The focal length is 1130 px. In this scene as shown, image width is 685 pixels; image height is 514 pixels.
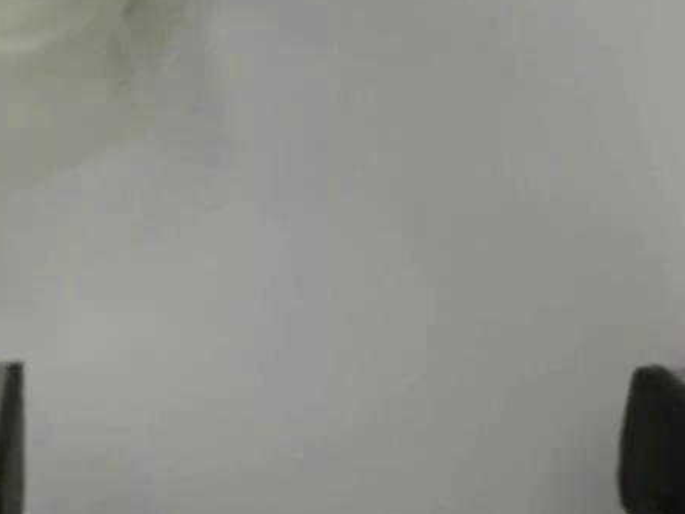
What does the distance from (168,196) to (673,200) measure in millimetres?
130

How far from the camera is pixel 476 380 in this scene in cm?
32.2

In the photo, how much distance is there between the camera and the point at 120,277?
0.957 feet

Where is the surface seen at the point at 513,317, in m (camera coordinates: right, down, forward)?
(0.044, 0.016, 0.317)

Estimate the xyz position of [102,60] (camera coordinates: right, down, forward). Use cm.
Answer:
(-5.8, -4.8, 27.2)

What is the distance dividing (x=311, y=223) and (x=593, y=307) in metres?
0.08

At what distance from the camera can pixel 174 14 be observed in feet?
0.89

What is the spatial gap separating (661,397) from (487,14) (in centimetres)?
14.6

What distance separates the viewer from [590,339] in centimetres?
32.4

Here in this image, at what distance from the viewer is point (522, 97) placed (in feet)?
0.97

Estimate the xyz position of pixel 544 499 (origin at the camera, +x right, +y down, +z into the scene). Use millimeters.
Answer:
(56, 70, 340)

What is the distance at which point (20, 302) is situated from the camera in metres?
0.29

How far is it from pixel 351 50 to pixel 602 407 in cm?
12.5

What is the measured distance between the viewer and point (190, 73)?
277mm

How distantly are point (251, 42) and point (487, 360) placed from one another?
0.11 m

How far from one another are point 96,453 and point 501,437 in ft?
0.37

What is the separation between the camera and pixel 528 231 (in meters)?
0.31

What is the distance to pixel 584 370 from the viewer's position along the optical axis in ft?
1.07
